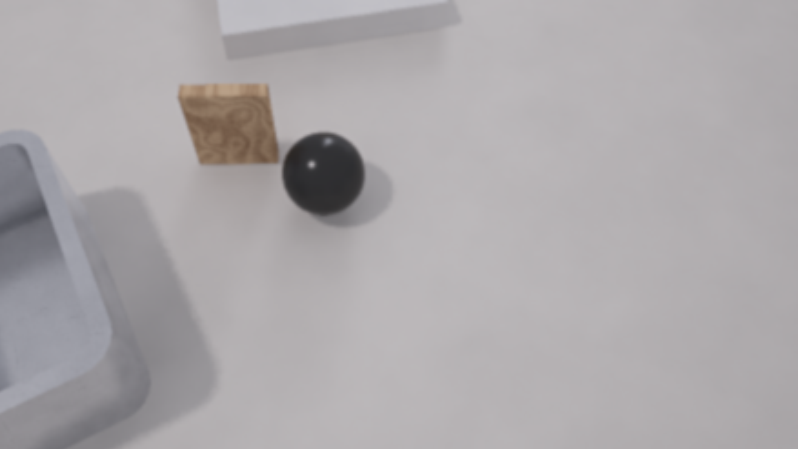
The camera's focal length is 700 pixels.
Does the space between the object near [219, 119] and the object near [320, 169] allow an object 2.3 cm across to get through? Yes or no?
no
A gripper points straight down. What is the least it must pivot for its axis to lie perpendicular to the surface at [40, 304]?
~0 deg
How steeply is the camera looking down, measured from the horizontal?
~59 deg
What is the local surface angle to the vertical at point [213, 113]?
~0 deg
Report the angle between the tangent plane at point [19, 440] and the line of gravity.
~0 deg
